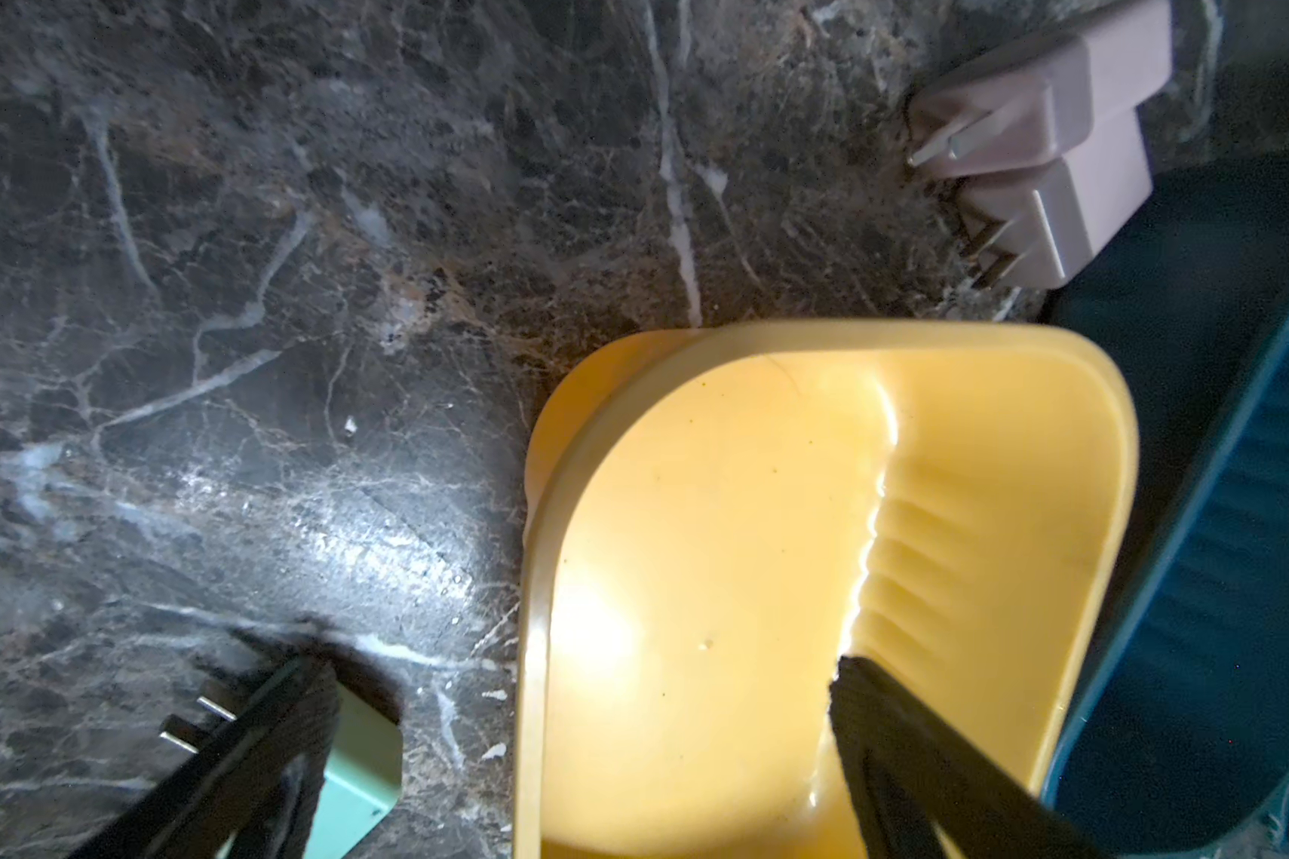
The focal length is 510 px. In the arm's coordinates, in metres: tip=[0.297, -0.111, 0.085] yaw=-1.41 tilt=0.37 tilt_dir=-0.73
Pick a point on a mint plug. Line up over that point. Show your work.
Mint plug: pixel (366, 768)
Going straight down, the gripper lands at: (513, 512)
Offset right in the picture ≈ -0.048 m
Offset up in the picture ≈ -0.058 m
Picture right, in the arm's axes = (cos(yaw), sin(yaw)) = (cos(-1.41), sin(-1.41)) = (0.160, -0.987)
Picture up, in the arm's axes = (-sin(yaw), cos(yaw)) = (0.987, 0.160)
Move = offset right * picture right + offset up * picture up = -0.048 * (0.160, -0.987) + (-0.058) * (0.987, 0.160) = (-0.065, 0.038) m
Goal = tip + move = (0.297, -0.111) + (-0.065, 0.038) = (0.232, -0.073) m
Distance to move = sqrt((-0.065)^2 + 0.038^2) = 0.075 m
Lined up before moving (within 0.02 m)? 0.075 >= 0.02, so no
